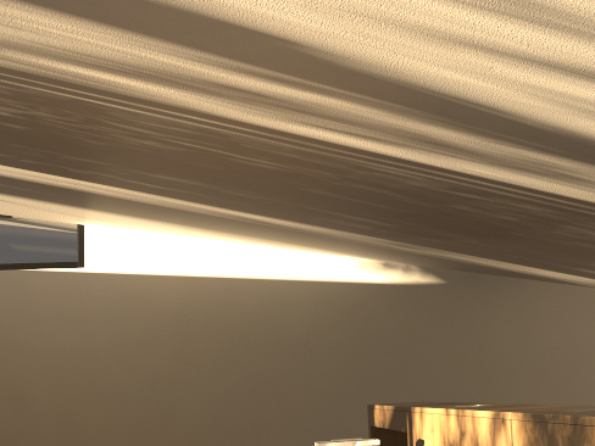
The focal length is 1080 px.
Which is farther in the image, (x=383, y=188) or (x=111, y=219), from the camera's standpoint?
(x=111, y=219)

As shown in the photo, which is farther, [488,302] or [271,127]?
[488,302]

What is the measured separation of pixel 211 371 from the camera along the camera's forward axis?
7.49 metres

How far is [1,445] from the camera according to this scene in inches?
288

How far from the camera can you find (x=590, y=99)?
137 inches

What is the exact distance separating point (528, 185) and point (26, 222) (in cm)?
405

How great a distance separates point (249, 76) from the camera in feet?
12.3

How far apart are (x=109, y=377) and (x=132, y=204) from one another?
147cm

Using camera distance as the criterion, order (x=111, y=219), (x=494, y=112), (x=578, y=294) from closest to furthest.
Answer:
(x=494, y=112) → (x=111, y=219) → (x=578, y=294)

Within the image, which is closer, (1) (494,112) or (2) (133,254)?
(1) (494,112)

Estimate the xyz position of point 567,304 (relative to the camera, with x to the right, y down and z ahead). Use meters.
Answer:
(1.98, 0.59, 7.75)

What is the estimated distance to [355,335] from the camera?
24.9 ft

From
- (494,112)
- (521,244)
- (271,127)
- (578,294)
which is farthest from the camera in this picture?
(578,294)

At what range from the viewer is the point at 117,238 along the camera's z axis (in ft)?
24.9

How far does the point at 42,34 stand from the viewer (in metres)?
3.60

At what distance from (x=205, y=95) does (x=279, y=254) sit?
3675mm

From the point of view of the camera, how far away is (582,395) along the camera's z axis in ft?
25.1

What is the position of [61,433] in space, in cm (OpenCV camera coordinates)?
(-157, 141, 736)

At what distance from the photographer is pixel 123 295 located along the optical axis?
24.7 feet

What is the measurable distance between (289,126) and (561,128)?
3.59ft

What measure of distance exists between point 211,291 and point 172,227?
22.9 inches

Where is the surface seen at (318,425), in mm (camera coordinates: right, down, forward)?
(148, 1412, 7483)

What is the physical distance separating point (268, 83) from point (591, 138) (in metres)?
1.21
